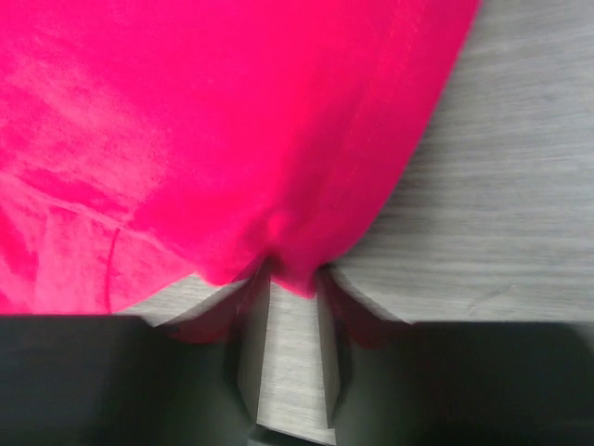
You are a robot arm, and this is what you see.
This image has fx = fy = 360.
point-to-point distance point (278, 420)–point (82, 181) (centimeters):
17.5
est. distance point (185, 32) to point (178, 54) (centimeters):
0.8
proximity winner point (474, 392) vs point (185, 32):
point (474, 392)
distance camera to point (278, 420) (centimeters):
22.2
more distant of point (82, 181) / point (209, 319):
point (82, 181)
